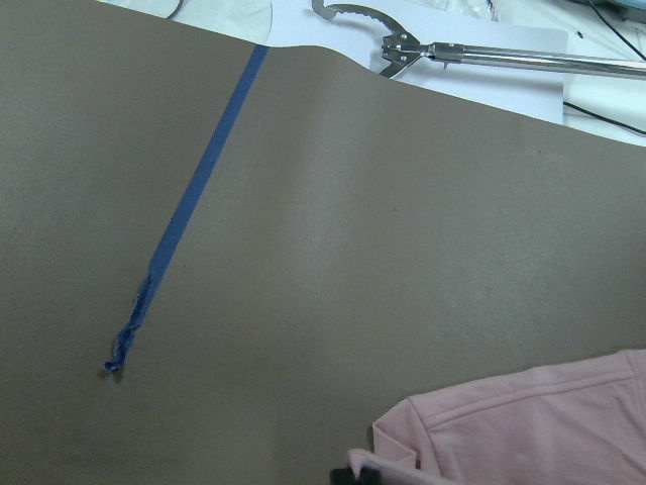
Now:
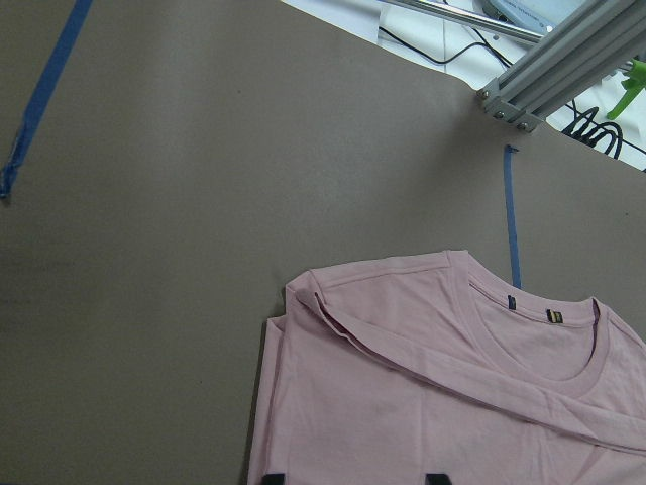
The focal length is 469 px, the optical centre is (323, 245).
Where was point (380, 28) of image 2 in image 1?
[564, 104]
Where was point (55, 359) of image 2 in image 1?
out of view
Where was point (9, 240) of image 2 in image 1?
[114, 428]
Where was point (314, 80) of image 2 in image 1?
[492, 183]
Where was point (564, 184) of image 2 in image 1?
out of view
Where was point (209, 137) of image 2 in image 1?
[358, 273]
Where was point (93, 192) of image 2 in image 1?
[216, 357]
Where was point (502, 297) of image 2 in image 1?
out of view
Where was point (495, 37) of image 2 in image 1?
out of view
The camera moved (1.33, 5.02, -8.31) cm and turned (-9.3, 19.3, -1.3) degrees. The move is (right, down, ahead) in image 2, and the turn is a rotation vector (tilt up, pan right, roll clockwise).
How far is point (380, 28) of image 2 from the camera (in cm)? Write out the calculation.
Match in image 1: (564, 104)
Lens distortion: small
Without the rotation = (564, 104) rotated by (9.3, -19.3, 1.3) degrees = (400, 40)
Parallax in x = 400 − 380 = 20 px
Pixels from centre = 400 − 323 = 77 px
Depth = (focal length × move right − pixels from centre × move ahead) ÷ parallax = (469 × 1.33 − 77 × (-8.31)) ÷ 20 = (623.77 − (-639.87)) ÷ 20 = 1263.64 ÷ 20 = 63.2 cm
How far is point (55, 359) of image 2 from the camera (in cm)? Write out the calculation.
Match in image 1: out of view, so can't triangulate
Depth by eye ≈ 25.1 cm
